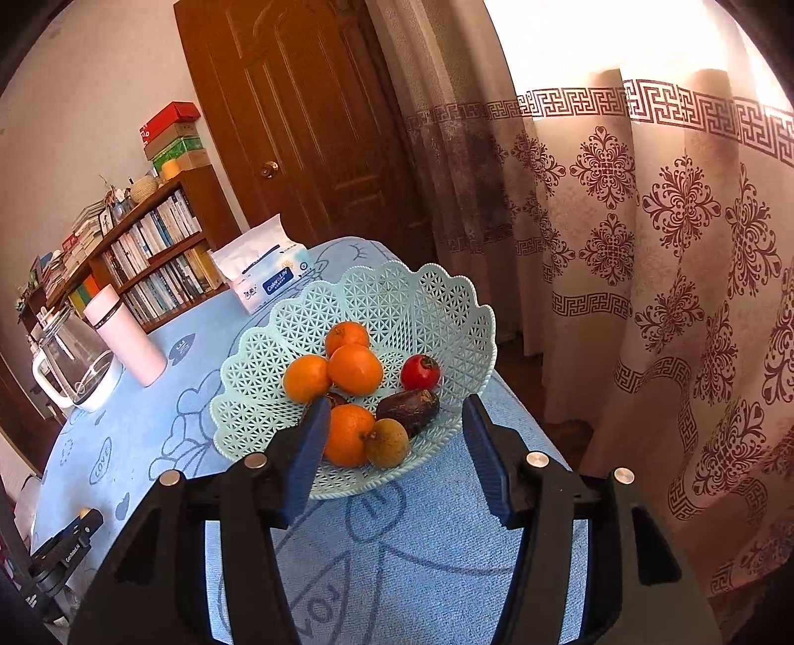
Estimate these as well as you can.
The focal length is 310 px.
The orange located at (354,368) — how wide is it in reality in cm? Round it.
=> 4
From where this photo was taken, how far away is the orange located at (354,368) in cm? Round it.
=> 22
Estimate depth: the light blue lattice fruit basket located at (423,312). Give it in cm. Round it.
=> 26
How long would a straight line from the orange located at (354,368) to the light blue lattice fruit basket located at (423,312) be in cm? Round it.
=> 8
